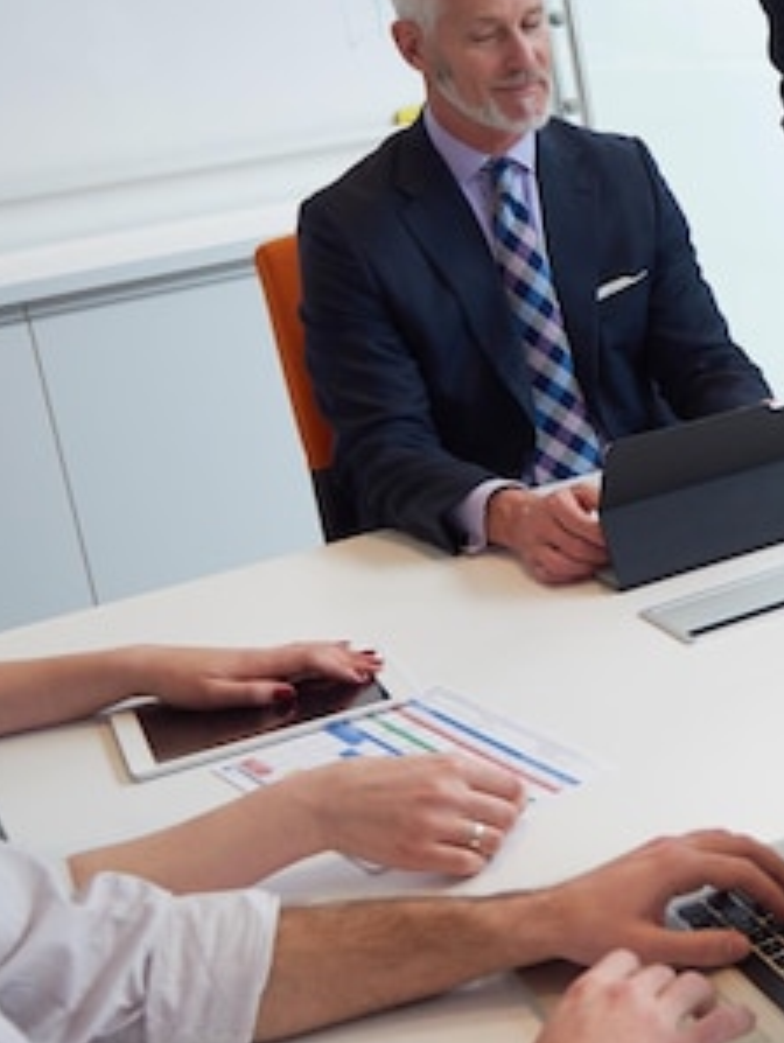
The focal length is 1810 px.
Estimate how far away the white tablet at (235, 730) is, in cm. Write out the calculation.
Edge pixels: (118, 751), (379, 679)
Real size ≈ 25.2 cm
Size in the image = √((379 − 118)² + (751 − 679)²) = 271 px
Distance from the camera = focal length × real size ÷ size in the image = 1810 × 25.2 ÷ 271 = 168.3 cm
